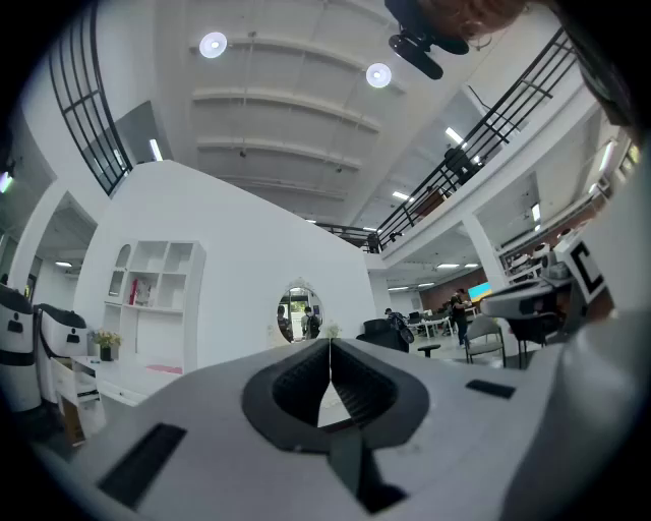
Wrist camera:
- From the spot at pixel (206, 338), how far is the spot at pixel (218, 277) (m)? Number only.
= 0.58
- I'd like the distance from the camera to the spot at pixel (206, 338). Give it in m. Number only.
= 1.06
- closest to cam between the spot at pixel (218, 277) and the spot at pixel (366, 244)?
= spot at pixel (218, 277)
